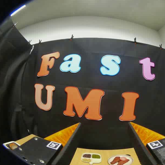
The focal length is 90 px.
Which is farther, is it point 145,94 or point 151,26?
point 151,26

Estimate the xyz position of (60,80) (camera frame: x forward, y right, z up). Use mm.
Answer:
(870, -216, 21)

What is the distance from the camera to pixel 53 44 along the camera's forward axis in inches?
42.07

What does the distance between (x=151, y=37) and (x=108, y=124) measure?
2.098m

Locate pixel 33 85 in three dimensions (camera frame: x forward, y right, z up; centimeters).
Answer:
(98.9, -62.3, -3.7)

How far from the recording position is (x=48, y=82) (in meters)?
0.913

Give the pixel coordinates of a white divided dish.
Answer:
(91, 158)

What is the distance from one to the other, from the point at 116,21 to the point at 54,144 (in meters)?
2.326

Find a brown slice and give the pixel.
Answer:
(12,145)

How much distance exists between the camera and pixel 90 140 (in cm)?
66.3

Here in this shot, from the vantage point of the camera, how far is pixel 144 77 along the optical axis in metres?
0.670

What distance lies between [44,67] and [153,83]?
3.844 ft

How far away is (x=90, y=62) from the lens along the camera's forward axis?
82.4cm

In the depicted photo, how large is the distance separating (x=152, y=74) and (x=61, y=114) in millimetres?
990

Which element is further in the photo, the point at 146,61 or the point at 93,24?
the point at 93,24

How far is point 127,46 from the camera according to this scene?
79.9cm

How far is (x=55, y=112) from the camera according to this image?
0.832 meters

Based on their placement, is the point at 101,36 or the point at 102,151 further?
the point at 101,36

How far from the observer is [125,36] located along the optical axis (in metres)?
1.361
